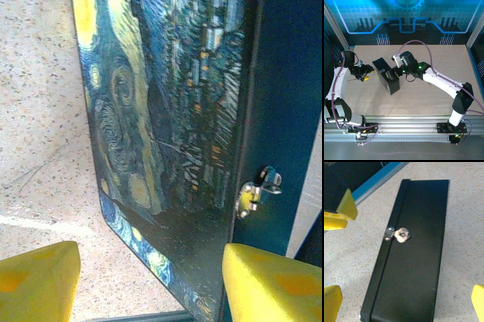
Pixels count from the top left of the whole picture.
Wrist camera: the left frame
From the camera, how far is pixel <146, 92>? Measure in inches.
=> Roughly 7 in.
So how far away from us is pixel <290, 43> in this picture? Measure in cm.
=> It's 12 cm away.
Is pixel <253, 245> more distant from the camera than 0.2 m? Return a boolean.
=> false
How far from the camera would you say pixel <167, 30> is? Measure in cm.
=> 14 cm from the camera.
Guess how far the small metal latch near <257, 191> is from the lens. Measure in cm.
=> Estimated at 14 cm.
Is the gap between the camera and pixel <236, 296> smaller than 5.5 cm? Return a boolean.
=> false
